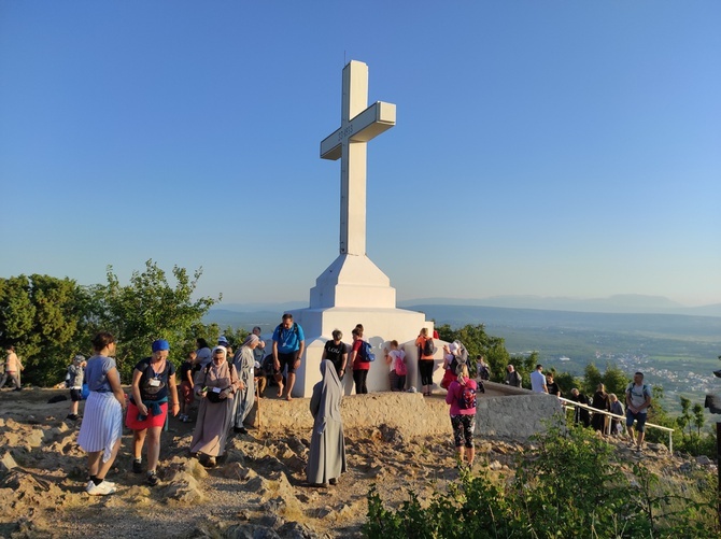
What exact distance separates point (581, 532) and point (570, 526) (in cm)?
7

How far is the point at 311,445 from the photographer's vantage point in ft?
17.6

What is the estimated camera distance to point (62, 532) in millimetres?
3717

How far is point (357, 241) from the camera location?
992cm

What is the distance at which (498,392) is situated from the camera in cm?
1034

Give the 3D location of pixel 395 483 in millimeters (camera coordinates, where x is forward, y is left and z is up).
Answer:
(5578, -399, -2446)

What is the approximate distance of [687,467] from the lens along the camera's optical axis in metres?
9.10

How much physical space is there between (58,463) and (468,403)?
486 cm

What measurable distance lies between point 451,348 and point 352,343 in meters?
1.81

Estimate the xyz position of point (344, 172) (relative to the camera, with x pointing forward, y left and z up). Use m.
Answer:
(10.05, 0.32, 1.99)

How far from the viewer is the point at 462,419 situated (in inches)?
247

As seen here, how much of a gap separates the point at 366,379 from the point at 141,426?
14.3ft

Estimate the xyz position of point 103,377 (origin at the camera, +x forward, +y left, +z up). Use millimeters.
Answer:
(4605, 2420, -1015)

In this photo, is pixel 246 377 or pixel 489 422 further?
pixel 489 422

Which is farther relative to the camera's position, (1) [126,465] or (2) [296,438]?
(2) [296,438]

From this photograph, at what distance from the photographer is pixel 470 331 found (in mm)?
34625

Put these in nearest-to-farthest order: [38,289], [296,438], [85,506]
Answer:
[85,506] < [296,438] < [38,289]

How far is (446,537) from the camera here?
10.4 feet

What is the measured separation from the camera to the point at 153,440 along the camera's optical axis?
5.10 meters

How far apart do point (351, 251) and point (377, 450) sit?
422cm

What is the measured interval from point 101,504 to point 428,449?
4.30 metres

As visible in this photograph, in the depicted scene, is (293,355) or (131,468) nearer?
(131,468)

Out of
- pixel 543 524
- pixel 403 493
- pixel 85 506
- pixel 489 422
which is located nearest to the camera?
pixel 543 524
